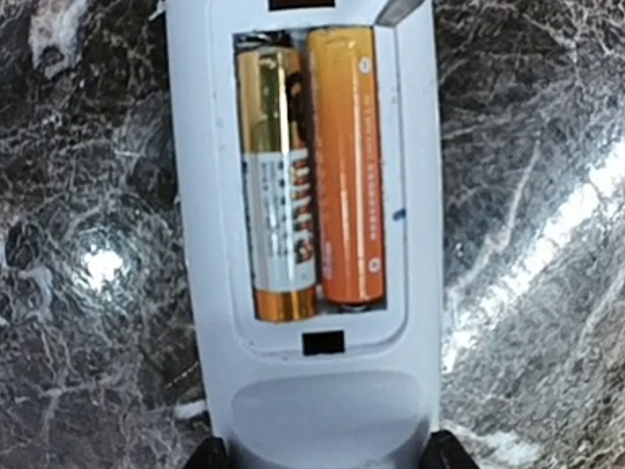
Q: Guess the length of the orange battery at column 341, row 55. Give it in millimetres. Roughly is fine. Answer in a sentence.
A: My estimate is 43 mm.
